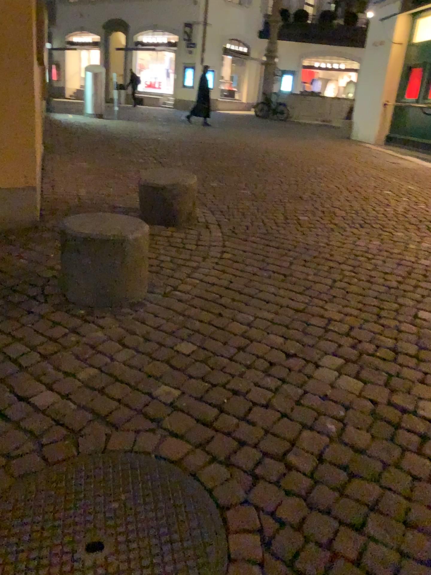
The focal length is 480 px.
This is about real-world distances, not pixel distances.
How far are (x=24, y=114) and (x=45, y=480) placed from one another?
8.82 ft

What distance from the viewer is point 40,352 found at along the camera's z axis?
2262 millimetres

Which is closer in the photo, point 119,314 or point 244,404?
point 244,404

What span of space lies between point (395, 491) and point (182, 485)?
691 mm

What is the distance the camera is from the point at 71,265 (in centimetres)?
262

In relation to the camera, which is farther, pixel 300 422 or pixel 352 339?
pixel 352 339

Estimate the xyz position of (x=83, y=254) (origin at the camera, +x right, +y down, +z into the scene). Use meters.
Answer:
(-0.71, -0.15, 2.57)

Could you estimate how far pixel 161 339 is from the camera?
2.41 meters

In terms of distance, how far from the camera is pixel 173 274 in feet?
10.5

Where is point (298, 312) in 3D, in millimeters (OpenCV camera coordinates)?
(482, 178, 2730)

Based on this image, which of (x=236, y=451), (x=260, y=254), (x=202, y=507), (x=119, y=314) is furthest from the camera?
(x=260, y=254)

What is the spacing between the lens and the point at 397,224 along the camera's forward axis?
4473mm

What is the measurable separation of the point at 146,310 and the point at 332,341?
1.03m

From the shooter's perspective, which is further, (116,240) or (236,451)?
(116,240)

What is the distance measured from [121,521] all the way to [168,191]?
294cm

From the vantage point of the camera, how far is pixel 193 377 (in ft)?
6.92

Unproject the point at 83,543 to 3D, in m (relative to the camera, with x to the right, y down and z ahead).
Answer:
(-0.37, 0.74, 1.34)

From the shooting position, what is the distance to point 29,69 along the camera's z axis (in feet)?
10.7

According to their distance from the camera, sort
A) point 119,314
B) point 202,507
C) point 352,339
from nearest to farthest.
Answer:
1. point 202,507
2. point 352,339
3. point 119,314

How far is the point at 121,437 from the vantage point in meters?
1.74

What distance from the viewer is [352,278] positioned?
322 centimetres

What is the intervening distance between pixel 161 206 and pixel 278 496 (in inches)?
109

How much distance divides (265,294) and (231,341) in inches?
24.6
